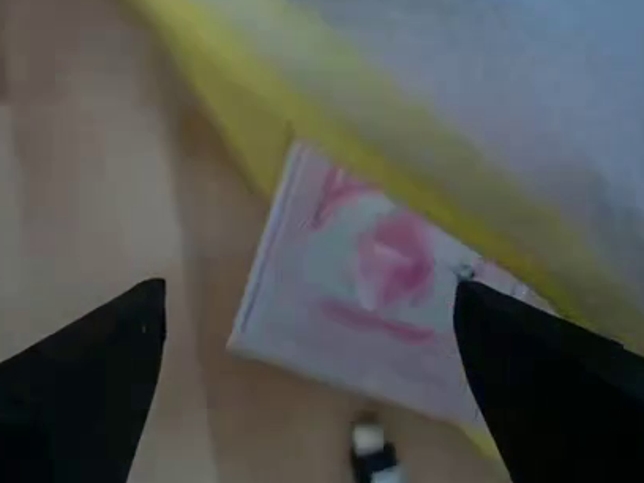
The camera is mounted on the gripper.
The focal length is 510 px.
The off-center distance of the pink-printed box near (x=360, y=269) from the gripper centerline is 0.6 inches right.
